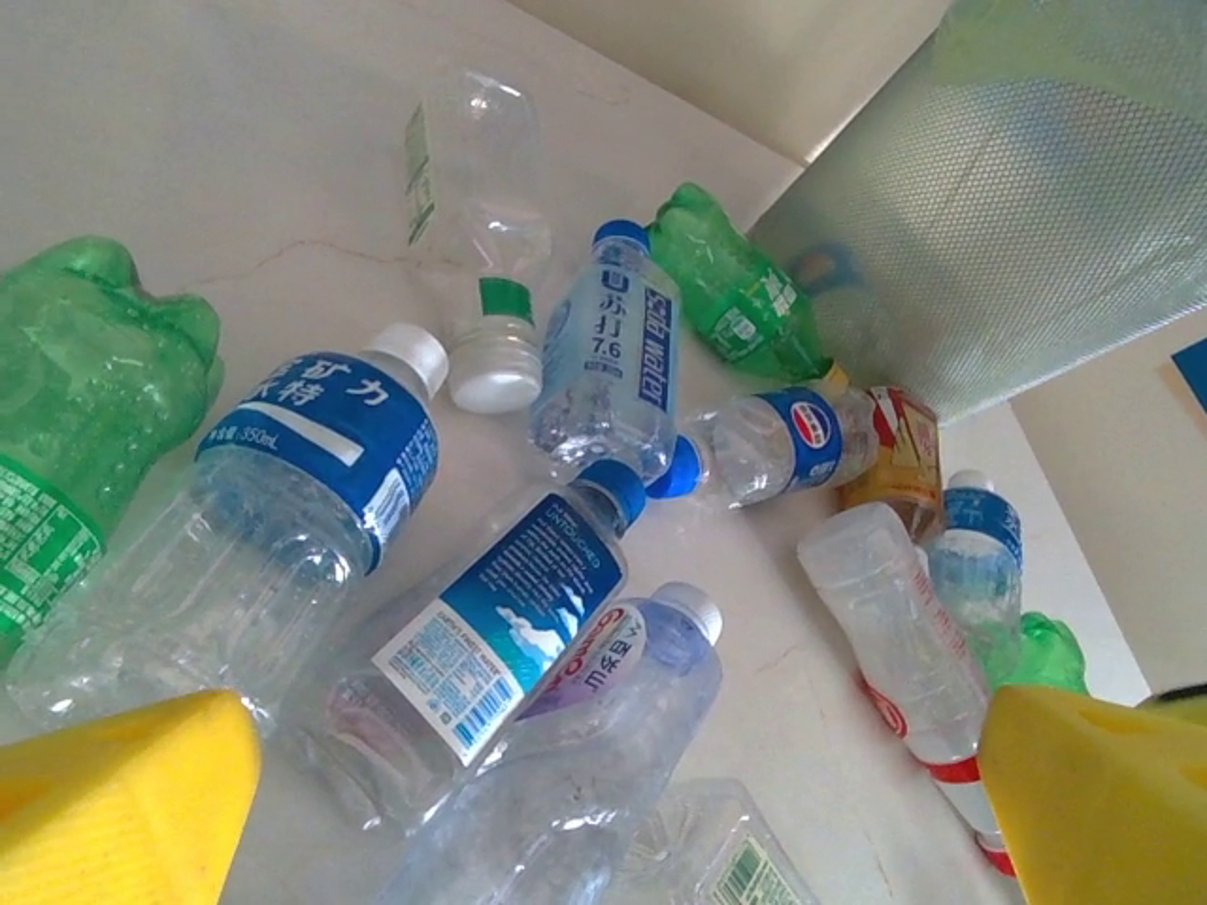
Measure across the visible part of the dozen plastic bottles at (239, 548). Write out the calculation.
Physical size: about 5.5 cm
Opposite edges: (175, 492), (332, 630)
Size in pixels = sqrt((332 - 175)^2 + (630 - 492)^2) = 209 px
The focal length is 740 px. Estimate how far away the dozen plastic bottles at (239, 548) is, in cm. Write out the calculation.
Depth = focal length * physical size / size in pixels = 740 * 5.5 / 209 = 19.5 cm
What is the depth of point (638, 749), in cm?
22.0
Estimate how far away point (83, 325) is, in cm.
19.1
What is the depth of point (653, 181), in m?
0.528
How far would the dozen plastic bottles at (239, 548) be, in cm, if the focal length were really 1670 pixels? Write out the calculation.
Depth = focal length * physical size / size in pixels = 1670 * 5.5 / 209 = 43.9 cm
